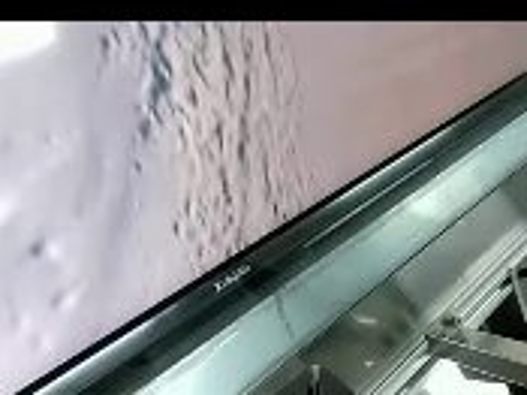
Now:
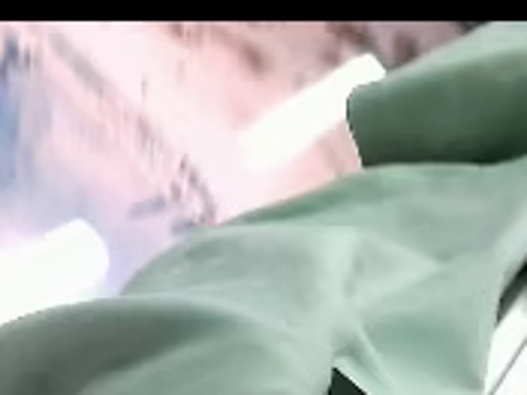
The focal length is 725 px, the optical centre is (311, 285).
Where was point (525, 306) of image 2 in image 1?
out of view
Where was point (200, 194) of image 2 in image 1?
out of view
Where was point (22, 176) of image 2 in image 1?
out of view
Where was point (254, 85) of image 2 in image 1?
out of view
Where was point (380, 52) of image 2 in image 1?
out of view
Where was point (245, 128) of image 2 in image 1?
out of view
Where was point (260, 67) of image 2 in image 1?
out of view
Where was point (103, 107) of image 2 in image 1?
out of view
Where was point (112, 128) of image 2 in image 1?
out of view
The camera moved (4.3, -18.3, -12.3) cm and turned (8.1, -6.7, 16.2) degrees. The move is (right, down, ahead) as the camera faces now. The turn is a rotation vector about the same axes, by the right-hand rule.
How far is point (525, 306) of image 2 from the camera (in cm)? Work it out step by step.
Match in image 1: out of view, so can't triangulate
Depth by eye ≈ 83.2 cm
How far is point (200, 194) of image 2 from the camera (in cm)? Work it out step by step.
Match in image 1: out of view, so can't triangulate
Depth by eye ≈ 63.1 cm
